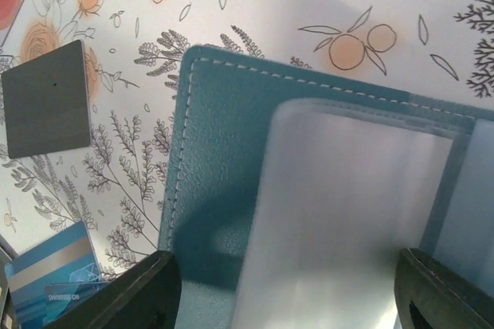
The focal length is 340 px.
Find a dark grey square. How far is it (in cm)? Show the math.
Position in the image: (45, 100)
Edge pixels: (44, 54), (53, 152)
Size in the image = √((53 - 44)² + (152 - 54)²) = 98 px
True size ≈ 5.4 cm
Depth = focal length · true size / size in the image = 340 · 5.4 / 98 = 18.7 cm
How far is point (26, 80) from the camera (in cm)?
19.5
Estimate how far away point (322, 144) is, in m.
0.086
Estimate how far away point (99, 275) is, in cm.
16.8
